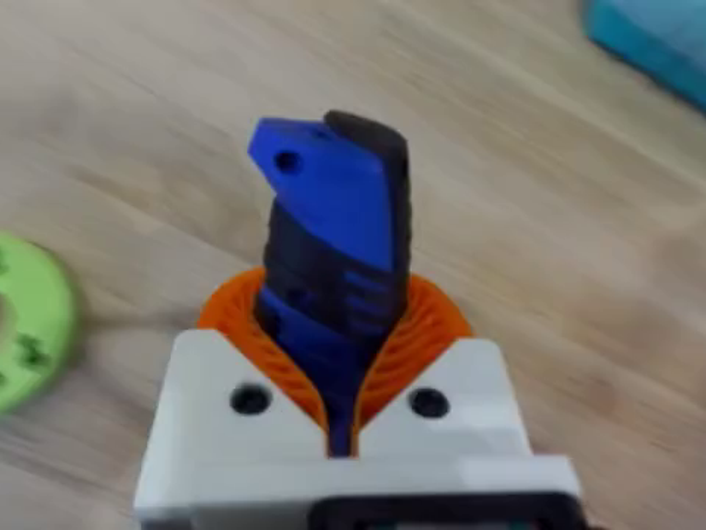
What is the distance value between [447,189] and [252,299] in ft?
0.63

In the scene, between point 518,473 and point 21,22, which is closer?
point 518,473

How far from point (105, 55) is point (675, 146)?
37.2 centimetres

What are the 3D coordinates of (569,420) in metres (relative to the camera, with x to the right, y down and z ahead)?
(0.133, 0.096, 0.341)

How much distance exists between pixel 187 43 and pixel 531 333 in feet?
0.88

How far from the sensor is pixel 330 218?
15.2 centimetres

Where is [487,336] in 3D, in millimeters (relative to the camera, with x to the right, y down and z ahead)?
(81, 43, 330)

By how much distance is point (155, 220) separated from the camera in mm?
283

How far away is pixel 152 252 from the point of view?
0.28 meters

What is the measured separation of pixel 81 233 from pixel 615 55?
0.36 metres

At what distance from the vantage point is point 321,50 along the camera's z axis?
0.32 meters

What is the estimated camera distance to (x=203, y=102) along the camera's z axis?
29.8 cm

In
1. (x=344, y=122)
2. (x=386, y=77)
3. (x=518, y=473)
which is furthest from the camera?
(x=386, y=77)

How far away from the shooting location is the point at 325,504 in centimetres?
10.6

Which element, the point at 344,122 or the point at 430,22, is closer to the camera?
the point at 344,122

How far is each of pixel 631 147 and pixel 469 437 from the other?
0.32 metres

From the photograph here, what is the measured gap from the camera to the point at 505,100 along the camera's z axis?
1.147 feet

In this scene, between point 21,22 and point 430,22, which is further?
point 430,22

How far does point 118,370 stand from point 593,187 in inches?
12.19

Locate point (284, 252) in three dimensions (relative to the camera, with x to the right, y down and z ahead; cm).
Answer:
(-2.1, -0.4, 16.2)

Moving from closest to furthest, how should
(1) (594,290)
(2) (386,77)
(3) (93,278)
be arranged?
(3) (93,278), (2) (386,77), (1) (594,290)

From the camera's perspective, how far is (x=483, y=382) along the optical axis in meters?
0.15

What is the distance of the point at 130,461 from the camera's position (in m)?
0.27
